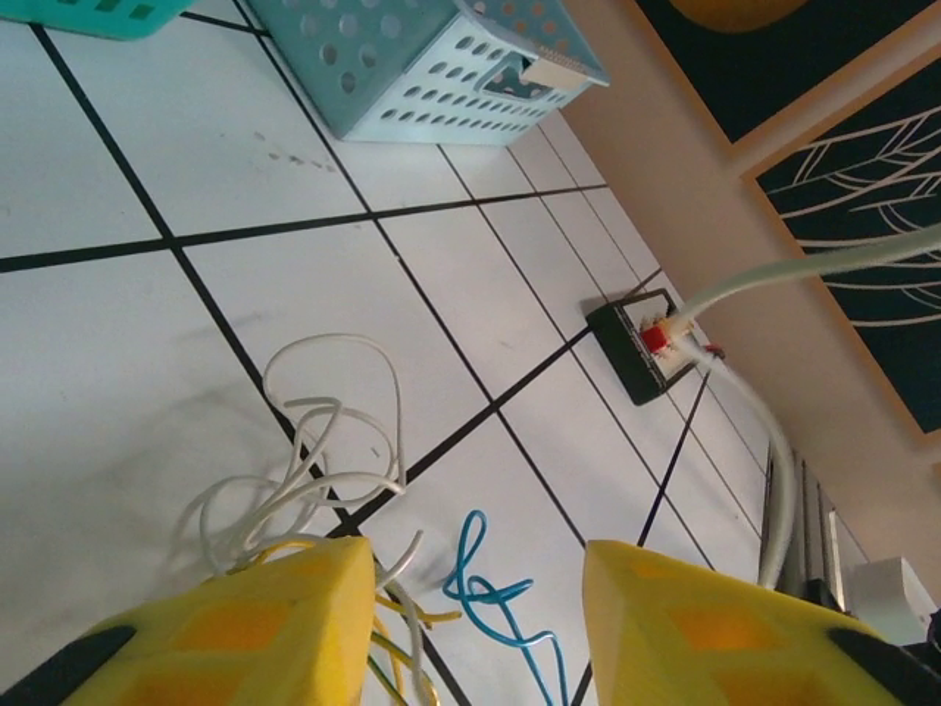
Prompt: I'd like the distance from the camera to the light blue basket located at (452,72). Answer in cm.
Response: roughly 25.8 centimetres

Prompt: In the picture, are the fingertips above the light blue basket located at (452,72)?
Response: no

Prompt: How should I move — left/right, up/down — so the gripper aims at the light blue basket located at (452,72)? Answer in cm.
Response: left 1.0 centimetres, up 7.1 centimetres

